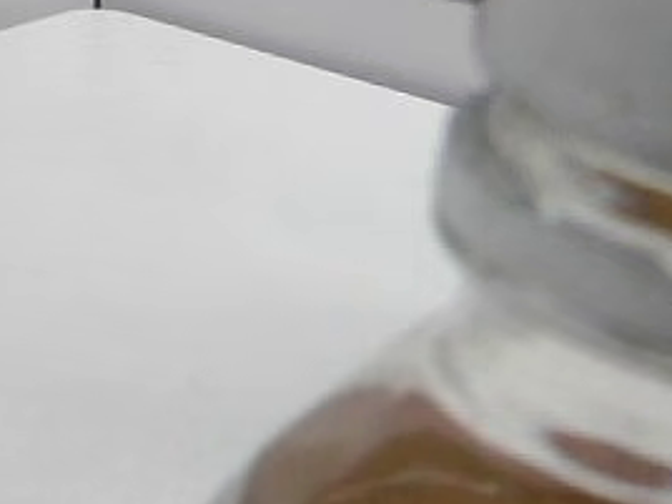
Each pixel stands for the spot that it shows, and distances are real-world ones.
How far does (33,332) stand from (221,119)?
8.79 inches

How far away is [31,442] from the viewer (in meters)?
0.369

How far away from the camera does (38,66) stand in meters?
0.652

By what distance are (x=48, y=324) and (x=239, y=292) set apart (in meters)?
0.071

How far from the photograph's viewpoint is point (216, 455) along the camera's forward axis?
37.4 cm

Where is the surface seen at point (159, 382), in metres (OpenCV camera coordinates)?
(-0.056, 0.042, 0.405)

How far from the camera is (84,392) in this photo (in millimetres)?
396

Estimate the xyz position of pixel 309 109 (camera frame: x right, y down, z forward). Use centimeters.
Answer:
(-1.3, -7.4, 65.3)

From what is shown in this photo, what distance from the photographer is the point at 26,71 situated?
0.642 meters

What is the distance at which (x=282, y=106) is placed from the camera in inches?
25.65

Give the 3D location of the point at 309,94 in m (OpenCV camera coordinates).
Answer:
(-0.013, -0.084, 0.672)

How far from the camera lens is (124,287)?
46.0 centimetres

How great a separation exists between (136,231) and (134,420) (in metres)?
0.130

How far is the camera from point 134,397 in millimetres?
396

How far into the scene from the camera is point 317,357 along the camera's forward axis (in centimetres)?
43.1
